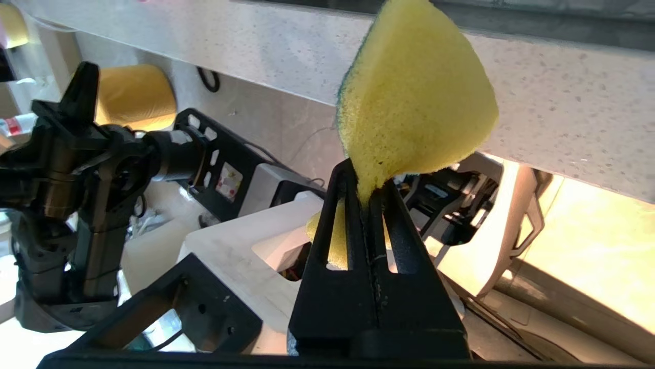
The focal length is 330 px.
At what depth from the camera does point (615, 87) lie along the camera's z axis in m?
0.240

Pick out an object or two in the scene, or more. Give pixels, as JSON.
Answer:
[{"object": "sponge", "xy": [414, 103]}]

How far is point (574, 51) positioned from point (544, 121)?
0.179 feet

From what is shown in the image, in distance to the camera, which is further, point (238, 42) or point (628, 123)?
point (238, 42)

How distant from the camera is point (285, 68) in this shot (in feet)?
1.373

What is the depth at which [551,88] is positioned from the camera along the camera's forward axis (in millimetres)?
262

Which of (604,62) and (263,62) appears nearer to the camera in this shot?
(604,62)

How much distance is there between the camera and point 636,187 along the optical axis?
10.09 inches

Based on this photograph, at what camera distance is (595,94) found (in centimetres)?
24.8

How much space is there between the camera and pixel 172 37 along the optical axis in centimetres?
55.5

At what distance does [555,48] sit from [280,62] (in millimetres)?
294

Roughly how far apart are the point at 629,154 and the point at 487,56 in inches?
5.10

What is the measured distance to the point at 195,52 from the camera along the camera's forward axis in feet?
1.728

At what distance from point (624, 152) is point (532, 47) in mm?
106

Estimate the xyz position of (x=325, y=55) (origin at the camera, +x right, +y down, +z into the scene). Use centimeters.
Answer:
(-0.7, -14.9, 37.3)

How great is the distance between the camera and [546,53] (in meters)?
0.255

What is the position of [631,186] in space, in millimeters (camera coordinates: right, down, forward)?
(234, -1, 257)
